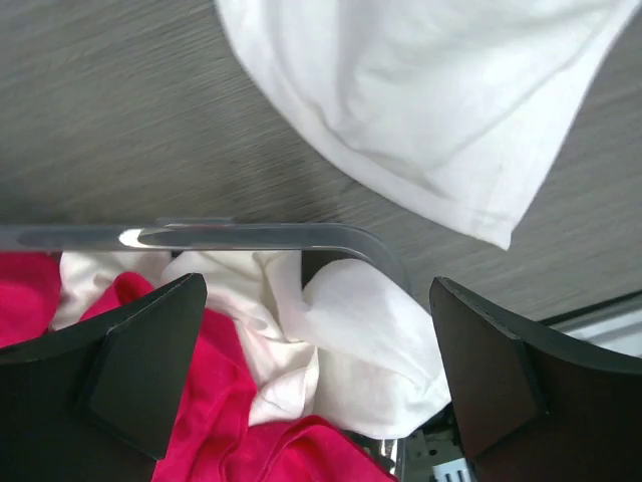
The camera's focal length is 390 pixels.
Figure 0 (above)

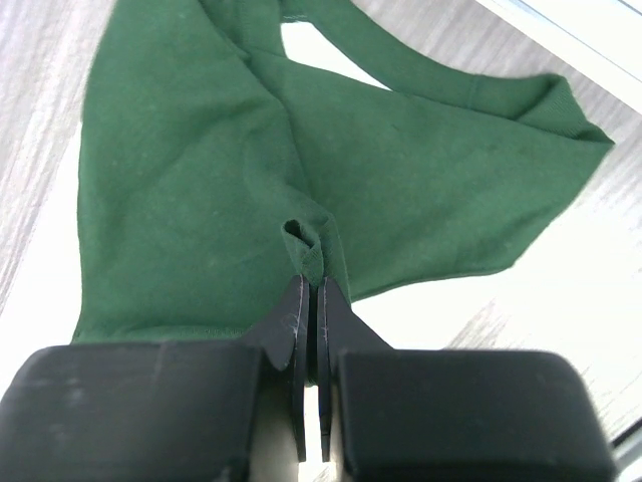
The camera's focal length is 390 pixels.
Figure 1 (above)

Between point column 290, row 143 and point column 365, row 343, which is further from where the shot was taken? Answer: Point column 290, row 143.
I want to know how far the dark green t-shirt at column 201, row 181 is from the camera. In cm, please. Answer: 23.0 cm.
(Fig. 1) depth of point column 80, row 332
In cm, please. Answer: 26.3 cm.
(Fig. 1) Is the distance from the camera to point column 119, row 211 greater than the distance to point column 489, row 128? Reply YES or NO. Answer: YES.
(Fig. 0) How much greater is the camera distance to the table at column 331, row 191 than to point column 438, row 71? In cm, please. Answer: 4.7 cm.
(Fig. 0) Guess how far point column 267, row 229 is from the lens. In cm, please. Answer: 26.2 cm.
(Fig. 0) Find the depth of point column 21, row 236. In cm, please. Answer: 20.5 cm.
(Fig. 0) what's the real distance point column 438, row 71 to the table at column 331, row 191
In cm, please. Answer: 10.2 cm.
